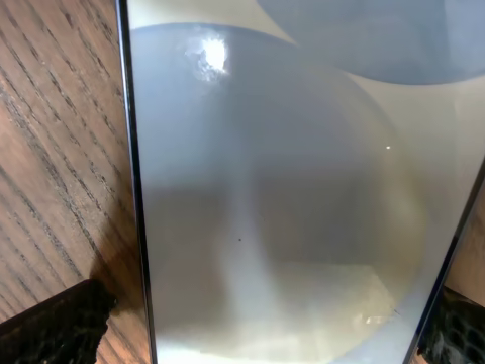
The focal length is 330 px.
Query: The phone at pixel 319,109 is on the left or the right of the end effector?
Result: right
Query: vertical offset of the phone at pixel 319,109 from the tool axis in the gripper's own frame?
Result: up: 5.5 centimeters
